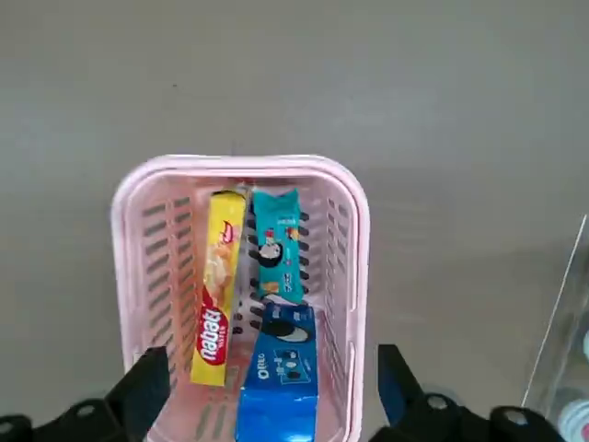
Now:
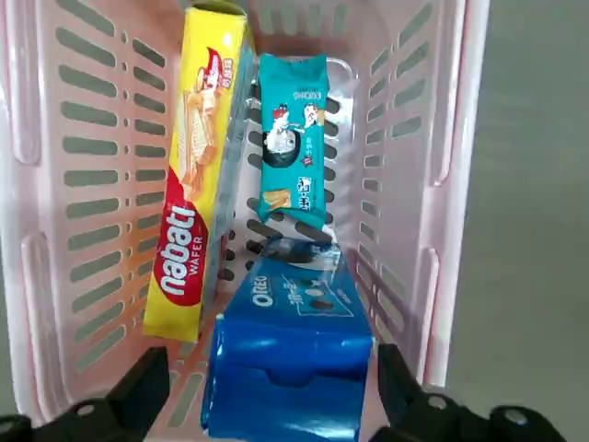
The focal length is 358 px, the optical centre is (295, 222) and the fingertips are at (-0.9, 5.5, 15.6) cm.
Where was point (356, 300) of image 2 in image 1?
[313, 367]
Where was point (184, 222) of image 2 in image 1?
[214, 318]
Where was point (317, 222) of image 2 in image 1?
[296, 298]
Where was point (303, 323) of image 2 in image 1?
[284, 390]
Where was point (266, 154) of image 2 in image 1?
[261, 258]
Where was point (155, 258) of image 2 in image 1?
[197, 337]
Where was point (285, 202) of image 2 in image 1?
[275, 289]
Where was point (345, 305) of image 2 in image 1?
[307, 372]
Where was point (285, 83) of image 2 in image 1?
[271, 212]
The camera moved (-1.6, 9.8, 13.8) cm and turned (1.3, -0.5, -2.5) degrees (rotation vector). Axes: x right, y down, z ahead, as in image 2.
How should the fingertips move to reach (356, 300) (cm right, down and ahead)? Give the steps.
Match in image 1: (313, 367)
Lens distortion: small
Without the rotation = (313, 367) rotated by (-1.3, 0.5, 2.5) degrees = (310, 377)
Disparity in y = 377 − 300 = 77 px
Pixels from centre = 377 − 222 = 155 px
Depth = (focal length × move down − pixels from centre × move ahead) ÷ disparity = (358 × 9.8 − 155 × 13.8) ÷ 77 = (3508.4 − 2139) ÷ 77 = 1369.4 ÷ 77 = 17.8 cm
Right of the camera = (x − centre x) × depth ÷ focal length = (356 − 295) × 17.8 ÷ 358 = 3.0 cm
Down from the camera = (y − centre y) × depth ÷ focal length = (300 − 222) × 17.8 ÷ 358 = 3.9 cm
Offset = (right, down, depth) − fingertips = (3.0, 3.9, 17.8) − (-0.9, 5.5, 15.6) = (3.9, -1.6, 2.2) cm
If I closed now, would that point be between the fingertips? no
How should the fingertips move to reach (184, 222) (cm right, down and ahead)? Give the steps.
Match in image 1: (214, 318)
Lens distortion: small
Without the rotation = (214, 318) rotated by (-1.3, 0.5, 2.5) degrees = (212, 323)
Disparity in y = 323 − 222 = 101 px
Pixels from centre = 323 − 222 = 101 px
Depth = (focal length × move down − pixels from centre × move ahead) ÷ disparity = (358 × 9.8 − 101 × 13.8) ÷ 101 = (3508.4 − 1393.8) ÷ 101 = 2114.6 ÷ 101 = 20.9 cm
Right of the camera = (x − centre x) × depth ÷ focal length = (184 − 295) × 20.9 ÷ 358 = -6.5 cm
Down from the camera = (y − centre y) × depth ÷ focal length = (222 − 222) × 20.9 ÷ 358 = 0.0 cm
Offset = (right, down, depth) − fingertips = (-6.5, 0.0, 20.9) − (-0.9, 5.5, 15.6) = (-5.6, -5.5, 5.3) cm
If I closed now, would that point be between the fingertips? no
